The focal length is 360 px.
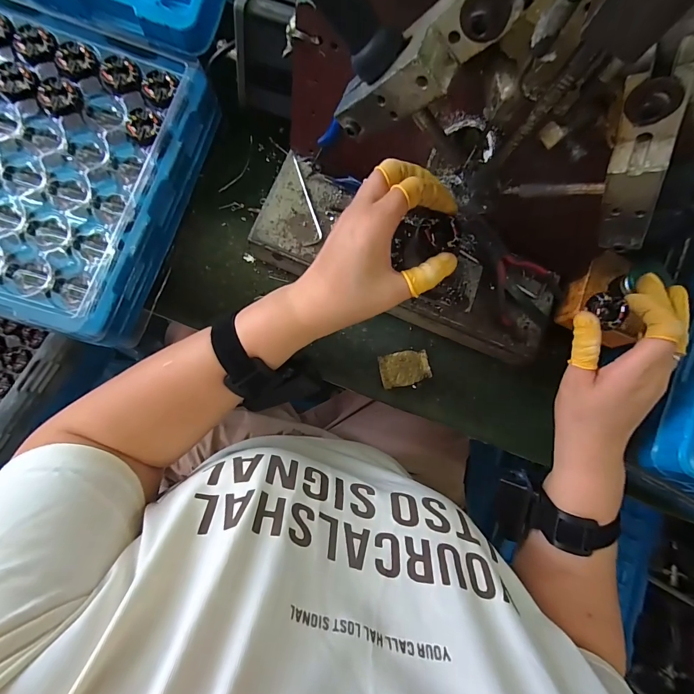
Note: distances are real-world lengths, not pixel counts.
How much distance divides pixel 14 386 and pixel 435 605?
56.6cm

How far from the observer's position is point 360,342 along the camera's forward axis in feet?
1.233

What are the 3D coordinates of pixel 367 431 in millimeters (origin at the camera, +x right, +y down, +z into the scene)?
(32, 132, 555)

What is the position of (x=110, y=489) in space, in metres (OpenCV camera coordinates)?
(-0.158, 0.095, 0.238)

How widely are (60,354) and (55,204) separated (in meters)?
0.286

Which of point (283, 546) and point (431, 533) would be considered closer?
point (283, 546)

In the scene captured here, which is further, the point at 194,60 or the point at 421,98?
the point at 194,60

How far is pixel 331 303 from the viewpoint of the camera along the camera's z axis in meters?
0.252

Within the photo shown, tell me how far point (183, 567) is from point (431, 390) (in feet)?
0.878

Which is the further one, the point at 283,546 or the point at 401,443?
the point at 401,443

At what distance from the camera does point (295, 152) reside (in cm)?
34.4

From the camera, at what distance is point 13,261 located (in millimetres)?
299

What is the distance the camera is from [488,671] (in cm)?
19.2

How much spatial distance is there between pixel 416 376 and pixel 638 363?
7.08 inches

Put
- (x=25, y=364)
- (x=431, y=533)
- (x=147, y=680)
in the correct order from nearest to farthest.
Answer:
(x=147, y=680) < (x=431, y=533) < (x=25, y=364)

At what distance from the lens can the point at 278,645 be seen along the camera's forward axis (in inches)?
6.64

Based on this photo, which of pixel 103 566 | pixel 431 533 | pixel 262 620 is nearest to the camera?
pixel 262 620

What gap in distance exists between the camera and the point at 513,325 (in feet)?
1.120

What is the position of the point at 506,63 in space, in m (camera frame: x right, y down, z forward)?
(0.068, -0.120, 0.151)

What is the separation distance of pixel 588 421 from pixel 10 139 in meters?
0.543

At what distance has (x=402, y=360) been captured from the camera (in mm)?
372

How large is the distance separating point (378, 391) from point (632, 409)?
0.691 ft

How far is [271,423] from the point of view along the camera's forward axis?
522 millimetres
